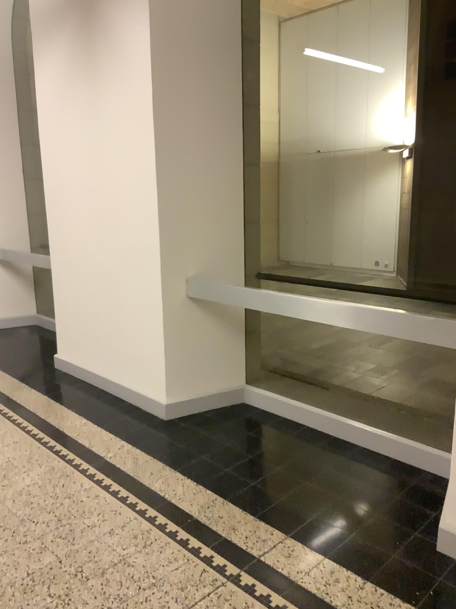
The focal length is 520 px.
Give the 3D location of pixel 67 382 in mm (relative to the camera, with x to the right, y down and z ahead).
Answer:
(-1339, 649, 4347)

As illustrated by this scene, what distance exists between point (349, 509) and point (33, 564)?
144 centimetres

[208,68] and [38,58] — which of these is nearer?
[208,68]

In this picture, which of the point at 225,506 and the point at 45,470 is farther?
the point at 45,470

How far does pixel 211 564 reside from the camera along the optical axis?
2.16 metres

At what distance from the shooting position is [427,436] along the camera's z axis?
3000 millimetres

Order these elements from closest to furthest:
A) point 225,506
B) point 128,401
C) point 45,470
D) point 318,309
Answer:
point 225,506, point 318,309, point 45,470, point 128,401

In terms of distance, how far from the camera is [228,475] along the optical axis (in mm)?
2824

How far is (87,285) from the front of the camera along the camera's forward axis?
4.14 metres

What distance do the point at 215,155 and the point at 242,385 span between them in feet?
5.42

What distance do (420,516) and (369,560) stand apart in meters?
0.42

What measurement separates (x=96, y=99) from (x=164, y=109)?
2.30 feet

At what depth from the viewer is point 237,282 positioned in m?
3.62

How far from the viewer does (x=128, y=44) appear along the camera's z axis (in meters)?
3.26

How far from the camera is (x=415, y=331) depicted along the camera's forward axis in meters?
2.36

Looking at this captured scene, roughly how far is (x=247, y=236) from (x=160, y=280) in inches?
27.0

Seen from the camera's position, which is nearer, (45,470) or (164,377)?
(45,470)

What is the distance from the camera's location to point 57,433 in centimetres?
336

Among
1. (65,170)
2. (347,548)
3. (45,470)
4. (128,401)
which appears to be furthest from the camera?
(65,170)

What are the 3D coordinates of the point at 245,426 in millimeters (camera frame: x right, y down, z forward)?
(112, 797, 3419)

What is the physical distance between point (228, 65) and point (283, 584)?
2.95 m

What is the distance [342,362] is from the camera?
4618 millimetres

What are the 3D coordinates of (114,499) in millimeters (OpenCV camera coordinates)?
(-575, 980, 2631)
